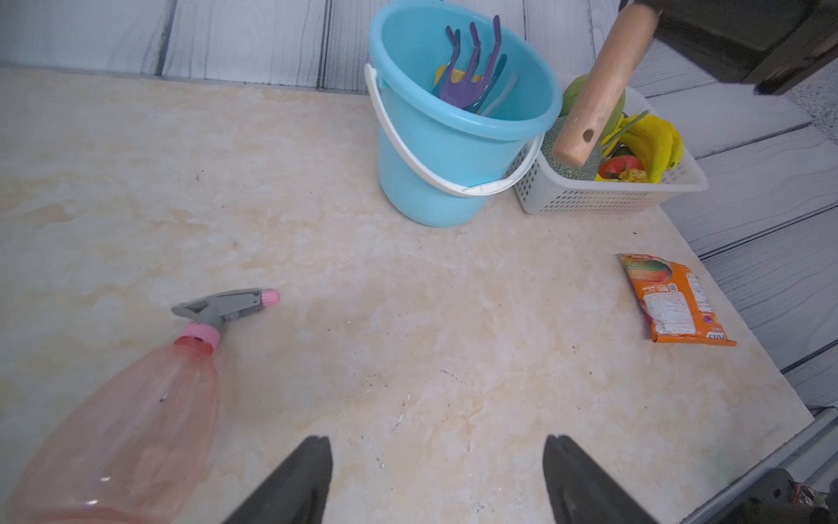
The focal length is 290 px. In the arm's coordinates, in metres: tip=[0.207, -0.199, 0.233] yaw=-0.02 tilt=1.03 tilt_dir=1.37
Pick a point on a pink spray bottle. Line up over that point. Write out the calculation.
Pink spray bottle: pixel (118, 466)
Where the gripper would land: (361, 457)
Gap right in the picture: about -0.154 m
Gap up in the picture: about -0.007 m
Picture right, in the arm's axes = (cos(yaw), sin(yaw)) = (cos(-0.02), sin(-0.02)) = (1.000, -0.020)
Picture up, in the arm's axes = (-sin(yaw), cos(yaw)) = (0.020, 1.000)
Move = gap right * picture right + gap up * picture up = -0.154 * (1.000, -0.020) + (-0.007) * (0.020, 1.000) = (-0.154, -0.004) m
Target = tip + move = (0.207, -0.199) + (-0.154, -0.004) = (0.053, -0.203) m
Distance to move = sqrt((-0.154)^2 + (-0.004)^2) = 0.154 m
Lined up before the move (within 0.02 m)? 0.154 >= 0.02, so no
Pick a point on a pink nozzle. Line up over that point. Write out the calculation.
Pink nozzle: pixel (269, 295)
Where the gripper would land: (361, 457)
Gap right in the picture: about -0.114 m
Gap up in the picture: about 0.136 m
Picture right, in the arm's axes = (cos(yaw), sin(yaw)) = (cos(-0.02), sin(-0.02)) = (1.000, -0.020)
Picture up, in the arm's axes = (-sin(yaw), cos(yaw)) = (0.020, 1.000)
Move = gap right * picture right + gap up * picture up = -0.114 * (1.000, -0.020) + 0.136 * (0.020, 1.000) = (-0.111, 0.138) m
Target = tip + move = (0.207, -0.199) + (-0.111, 0.138) = (0.096, -0.061) m
Distance to move = sqrt((-0.111)^2 + 0.138^2) = 0.177 m
Lined up before the move (within 0.02 m)? 0.177 >= 0.02, so no
